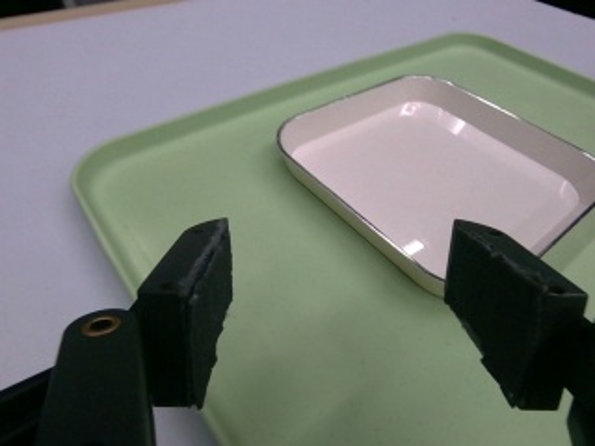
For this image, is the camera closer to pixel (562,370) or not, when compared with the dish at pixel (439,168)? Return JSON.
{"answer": true}
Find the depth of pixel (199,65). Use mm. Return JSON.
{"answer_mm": 342}
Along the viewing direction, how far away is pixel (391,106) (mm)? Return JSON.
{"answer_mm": 298}
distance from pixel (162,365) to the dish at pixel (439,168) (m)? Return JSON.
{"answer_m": 0.221}
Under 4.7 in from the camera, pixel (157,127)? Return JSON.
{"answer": false}
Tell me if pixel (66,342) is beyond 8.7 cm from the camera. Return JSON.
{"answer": false}
